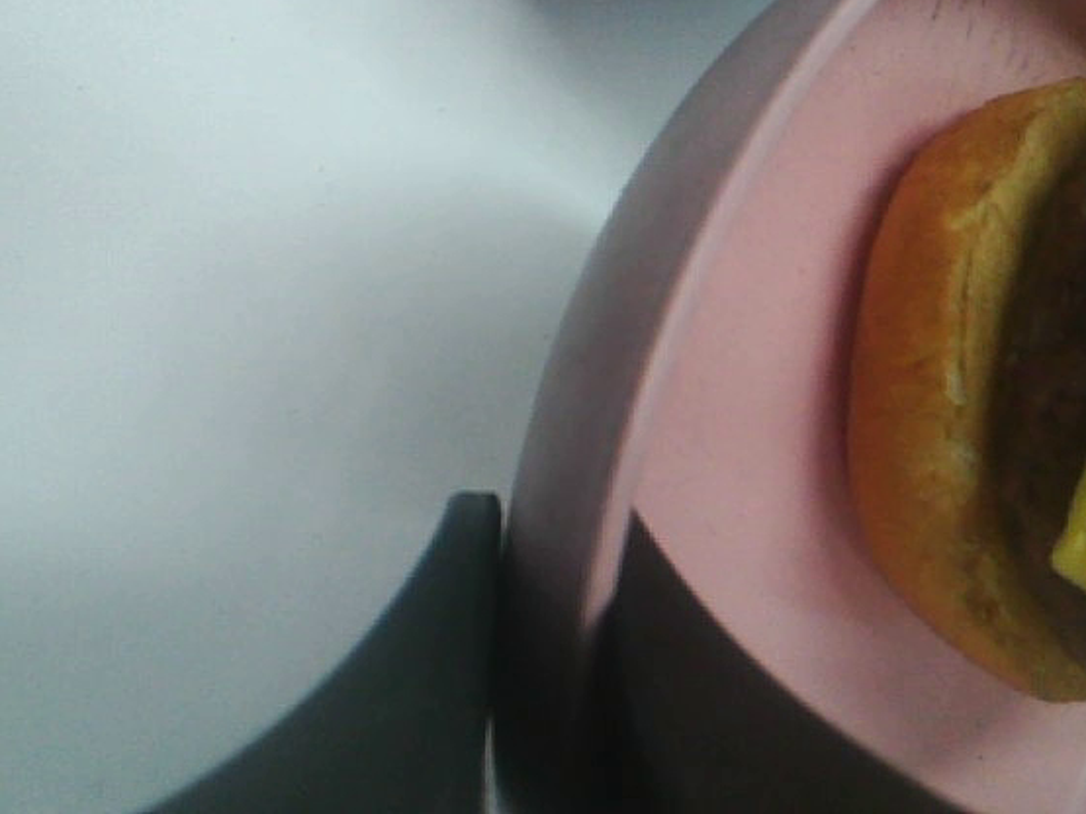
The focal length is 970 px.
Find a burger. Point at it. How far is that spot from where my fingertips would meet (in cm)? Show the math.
Where the fingertips would meet: at (529, 561), depth ~ 12.0 cm
Burger: at (1000, 427), depth ~ 13.5 cm
Forward = object depth - fingertip depth = 13.5 - 12.0 = 1.5 cm
Right of the fingertips ~ 6.5 cm
Down from the fingertips ~ -1.5 cm
Total distance = sqrt(forward**2 + right**2 + down**2) = sqrt(1.5**2 + 6.5**2 + (-1.5)**2) = 6.8 cm
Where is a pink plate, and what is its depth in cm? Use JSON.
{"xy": [691, 402], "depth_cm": 13.2}
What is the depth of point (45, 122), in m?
0.219
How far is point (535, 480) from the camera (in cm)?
9.7
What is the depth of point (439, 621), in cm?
8.6
